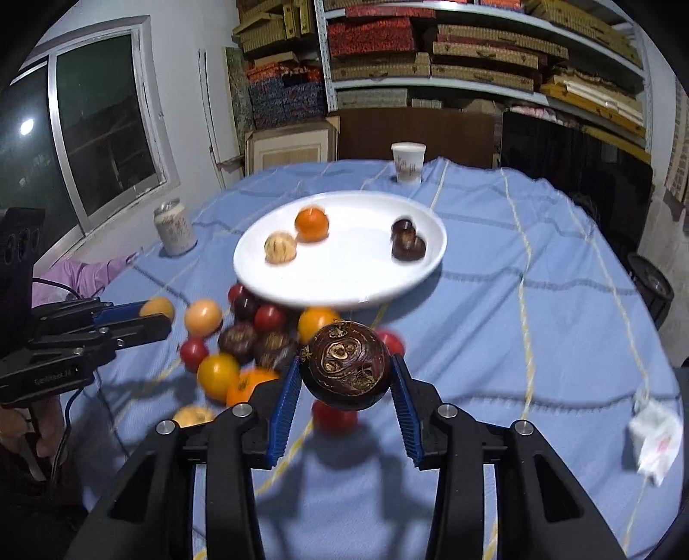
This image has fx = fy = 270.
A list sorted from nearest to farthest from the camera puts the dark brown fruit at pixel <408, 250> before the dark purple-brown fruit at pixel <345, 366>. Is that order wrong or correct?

wrong

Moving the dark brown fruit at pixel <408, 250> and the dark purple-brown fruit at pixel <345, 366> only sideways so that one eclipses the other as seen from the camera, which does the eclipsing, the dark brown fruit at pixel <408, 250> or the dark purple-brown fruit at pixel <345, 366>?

the dark purple-brown fruit

